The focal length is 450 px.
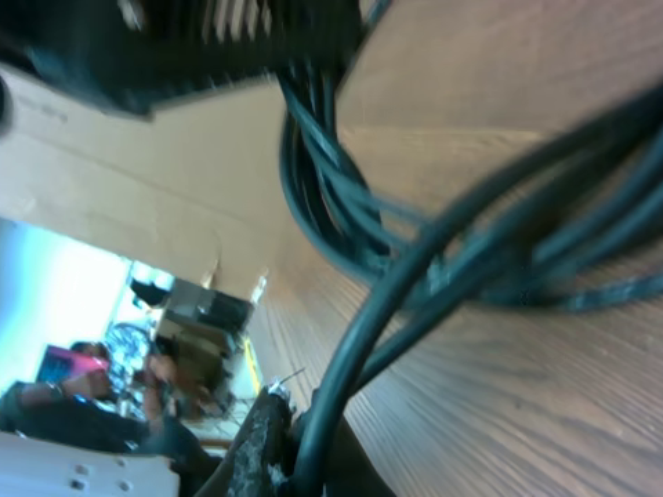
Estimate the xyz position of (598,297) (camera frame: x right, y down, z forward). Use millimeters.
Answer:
(157, 29, 271)

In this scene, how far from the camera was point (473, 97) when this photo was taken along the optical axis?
0.463 meters

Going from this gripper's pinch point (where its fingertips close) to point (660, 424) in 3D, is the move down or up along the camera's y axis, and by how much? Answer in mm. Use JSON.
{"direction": "down", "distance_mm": 50}

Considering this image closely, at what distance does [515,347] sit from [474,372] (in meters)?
0.040

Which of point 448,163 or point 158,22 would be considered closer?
point 158,22

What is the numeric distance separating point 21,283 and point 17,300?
134 mm

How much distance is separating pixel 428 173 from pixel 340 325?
0.673 ft

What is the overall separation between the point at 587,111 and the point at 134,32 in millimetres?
318

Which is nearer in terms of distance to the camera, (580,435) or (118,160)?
(580,435)

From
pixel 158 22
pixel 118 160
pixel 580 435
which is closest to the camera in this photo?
pixel 158 22

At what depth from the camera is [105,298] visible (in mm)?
3469

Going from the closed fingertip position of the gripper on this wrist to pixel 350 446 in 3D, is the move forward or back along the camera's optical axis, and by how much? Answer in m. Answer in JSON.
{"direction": "back", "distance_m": 0.026}

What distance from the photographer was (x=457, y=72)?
50.6cm

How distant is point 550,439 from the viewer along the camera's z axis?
10.52 inches

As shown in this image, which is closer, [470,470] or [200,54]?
[200,54]

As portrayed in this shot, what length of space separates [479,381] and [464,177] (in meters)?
0.191

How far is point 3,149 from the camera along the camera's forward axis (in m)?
0.693

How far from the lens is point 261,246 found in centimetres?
87.4

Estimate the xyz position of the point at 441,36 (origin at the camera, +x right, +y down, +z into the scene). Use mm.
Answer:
(140, -272, 578)

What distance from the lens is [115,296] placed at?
3.487 meters

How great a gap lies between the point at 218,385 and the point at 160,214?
10.152 feet

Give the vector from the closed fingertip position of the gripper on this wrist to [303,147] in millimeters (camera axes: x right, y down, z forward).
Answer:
(-4, -66, 46)

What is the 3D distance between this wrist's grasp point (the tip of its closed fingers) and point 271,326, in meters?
0.686

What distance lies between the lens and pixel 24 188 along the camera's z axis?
71.7 cm

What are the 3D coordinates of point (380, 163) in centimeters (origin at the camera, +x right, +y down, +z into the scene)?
(6.5, -11.4, 60.5)

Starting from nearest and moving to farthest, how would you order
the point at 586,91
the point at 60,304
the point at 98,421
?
1. the point at 586,91
2. the point at 98,421
3. the point at 60,304

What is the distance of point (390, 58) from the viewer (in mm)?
712
